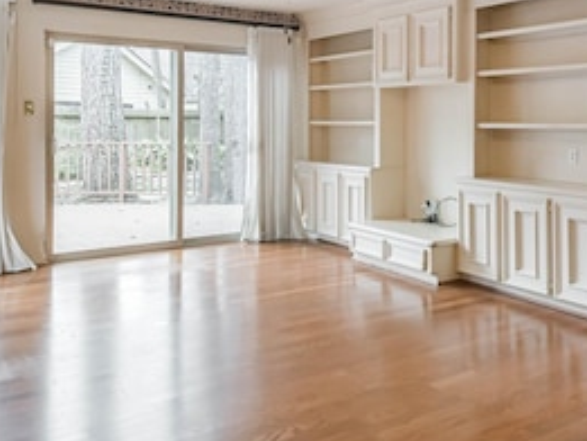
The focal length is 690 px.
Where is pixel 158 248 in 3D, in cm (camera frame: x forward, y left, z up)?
(699, 132, -24)

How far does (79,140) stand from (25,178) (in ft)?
2.19

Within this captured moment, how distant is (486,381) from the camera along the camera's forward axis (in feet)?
11.7

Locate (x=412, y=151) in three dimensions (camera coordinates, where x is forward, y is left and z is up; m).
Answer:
(6.63, -1.17, 0.69)

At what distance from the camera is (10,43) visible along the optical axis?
5.84 meters

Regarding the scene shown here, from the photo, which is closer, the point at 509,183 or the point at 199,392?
the point at 199,392

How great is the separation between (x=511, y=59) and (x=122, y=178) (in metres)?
3.89

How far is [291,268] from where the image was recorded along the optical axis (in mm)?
6151

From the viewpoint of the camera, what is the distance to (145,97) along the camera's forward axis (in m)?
6.89

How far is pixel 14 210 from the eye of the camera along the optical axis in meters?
6.15

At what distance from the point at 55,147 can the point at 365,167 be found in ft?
9.51

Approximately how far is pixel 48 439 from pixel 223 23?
496 centimetres

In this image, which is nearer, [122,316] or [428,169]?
[122,316]

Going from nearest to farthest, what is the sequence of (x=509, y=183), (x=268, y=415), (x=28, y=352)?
(x=268, y=415) → (x=28, y=352) → (x=509, y=183)

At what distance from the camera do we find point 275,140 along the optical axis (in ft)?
24.3

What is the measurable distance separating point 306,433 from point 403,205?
3954 millimetres

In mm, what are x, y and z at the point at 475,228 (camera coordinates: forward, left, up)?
(5367, -1437, -44)

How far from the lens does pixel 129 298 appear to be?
522 cm

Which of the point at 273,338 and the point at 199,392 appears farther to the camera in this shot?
the point at 273,338

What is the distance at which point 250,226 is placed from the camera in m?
7.41

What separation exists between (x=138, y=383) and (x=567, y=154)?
3.48m

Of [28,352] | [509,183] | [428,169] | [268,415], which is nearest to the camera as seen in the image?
[268,415]

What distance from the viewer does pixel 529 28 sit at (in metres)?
4.99
